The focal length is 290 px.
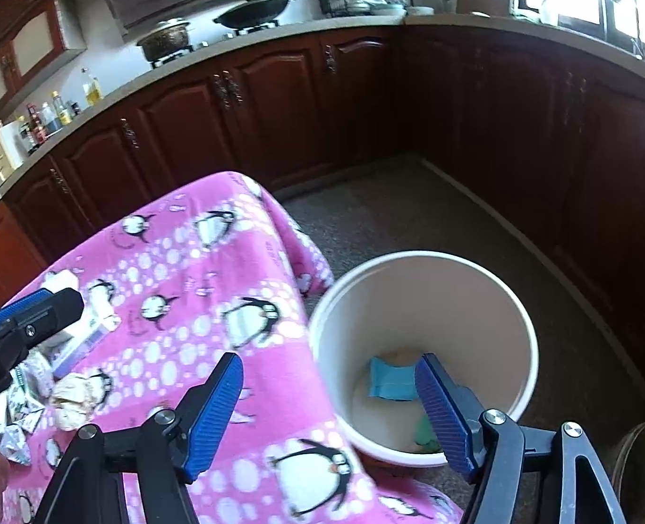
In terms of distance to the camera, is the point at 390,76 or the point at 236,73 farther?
the point at 390,76

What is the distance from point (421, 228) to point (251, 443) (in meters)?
1.071

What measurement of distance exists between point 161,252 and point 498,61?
1045 millimetres

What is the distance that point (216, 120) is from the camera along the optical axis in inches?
40.15

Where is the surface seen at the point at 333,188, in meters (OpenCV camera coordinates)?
(0.052, -0.367, 1.415)

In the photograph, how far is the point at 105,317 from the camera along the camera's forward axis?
0.890 feet

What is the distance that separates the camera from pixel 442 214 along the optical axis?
114.1 cm

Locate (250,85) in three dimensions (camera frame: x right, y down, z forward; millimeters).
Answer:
(-281, -699, 972)

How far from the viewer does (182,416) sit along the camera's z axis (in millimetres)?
69

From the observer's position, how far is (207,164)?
1122 mm

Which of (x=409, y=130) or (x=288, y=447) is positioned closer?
(x=288, y=447)

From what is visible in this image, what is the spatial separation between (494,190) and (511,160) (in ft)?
0.578

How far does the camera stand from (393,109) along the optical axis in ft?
4.070

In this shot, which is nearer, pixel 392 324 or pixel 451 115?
pixel 392 324

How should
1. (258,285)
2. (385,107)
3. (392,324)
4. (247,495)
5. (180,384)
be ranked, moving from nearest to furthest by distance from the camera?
(247,495), (180,384), (258,285), (392,324), (385,107)

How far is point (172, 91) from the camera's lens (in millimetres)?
866

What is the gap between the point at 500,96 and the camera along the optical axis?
0.722 metres

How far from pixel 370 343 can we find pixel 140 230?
408 millimetres

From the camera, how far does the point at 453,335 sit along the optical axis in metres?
0.435

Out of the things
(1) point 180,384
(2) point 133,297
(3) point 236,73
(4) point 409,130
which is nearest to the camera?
(1) point 180,384

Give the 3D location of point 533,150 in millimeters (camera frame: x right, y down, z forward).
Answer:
(667, -370, 700)

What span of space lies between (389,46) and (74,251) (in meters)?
1.343

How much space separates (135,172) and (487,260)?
1.428 meters
